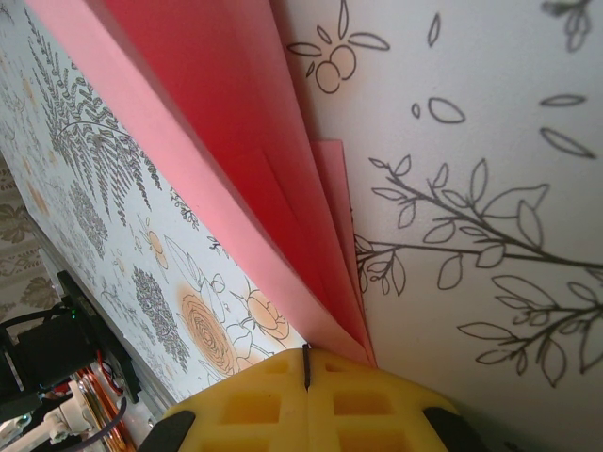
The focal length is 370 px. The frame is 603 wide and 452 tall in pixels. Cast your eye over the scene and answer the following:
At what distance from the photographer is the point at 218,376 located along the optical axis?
15.9 centimetres

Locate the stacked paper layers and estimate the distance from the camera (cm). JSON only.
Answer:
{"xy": [236, 141], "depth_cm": 6.6}

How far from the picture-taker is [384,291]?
0.221 ft

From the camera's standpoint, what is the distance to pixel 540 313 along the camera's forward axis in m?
0.05

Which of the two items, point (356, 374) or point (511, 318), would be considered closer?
point (511, 318)

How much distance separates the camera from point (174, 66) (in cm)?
6.2

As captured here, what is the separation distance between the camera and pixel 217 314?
133 mm

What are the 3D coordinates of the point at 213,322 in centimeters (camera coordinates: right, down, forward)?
(-3.4, 3.6, 13.8)

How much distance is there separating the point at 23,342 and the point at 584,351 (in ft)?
1.48

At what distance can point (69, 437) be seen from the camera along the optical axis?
1.15 m

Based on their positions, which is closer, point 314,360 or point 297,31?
point 297,31

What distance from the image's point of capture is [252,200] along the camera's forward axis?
0.227ft

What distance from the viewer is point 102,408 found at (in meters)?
0.69

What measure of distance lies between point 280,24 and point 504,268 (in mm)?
52

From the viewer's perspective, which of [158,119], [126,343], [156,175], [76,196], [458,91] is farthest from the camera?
[126,343]

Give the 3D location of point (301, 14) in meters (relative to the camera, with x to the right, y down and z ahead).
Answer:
(-0.001, -0.033, 0.058)

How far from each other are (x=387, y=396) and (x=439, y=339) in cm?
1.6
